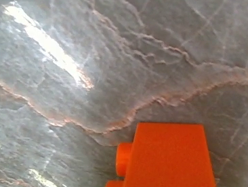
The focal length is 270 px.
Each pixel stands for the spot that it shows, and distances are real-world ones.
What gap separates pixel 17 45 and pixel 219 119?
0.194ft

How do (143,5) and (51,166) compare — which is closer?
(143,5)

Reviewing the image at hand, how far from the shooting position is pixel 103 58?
2.85 inches

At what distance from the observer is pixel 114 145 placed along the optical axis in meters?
0.083

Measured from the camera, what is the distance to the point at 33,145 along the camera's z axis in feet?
0.286

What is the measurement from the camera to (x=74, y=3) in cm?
6.8

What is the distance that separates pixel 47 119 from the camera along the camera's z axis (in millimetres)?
83

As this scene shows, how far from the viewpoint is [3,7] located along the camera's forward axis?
72 millimetres

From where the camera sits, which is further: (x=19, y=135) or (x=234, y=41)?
(x=19, y=135)

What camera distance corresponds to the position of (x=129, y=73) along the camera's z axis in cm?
7.3

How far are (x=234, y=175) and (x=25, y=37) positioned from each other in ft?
0.241

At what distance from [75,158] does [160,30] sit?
48 millimetres

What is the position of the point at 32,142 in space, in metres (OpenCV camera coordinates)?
(-0.028, 0.015, 0.087)

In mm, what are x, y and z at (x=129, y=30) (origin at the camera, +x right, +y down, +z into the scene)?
(2, -16, 69)

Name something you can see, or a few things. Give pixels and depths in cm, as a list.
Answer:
- orange brick (168,186): 5.5 cm

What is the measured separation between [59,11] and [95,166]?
48 millimetres

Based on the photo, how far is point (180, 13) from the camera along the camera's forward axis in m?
0.065

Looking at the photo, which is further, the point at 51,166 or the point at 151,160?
the point at 51,166
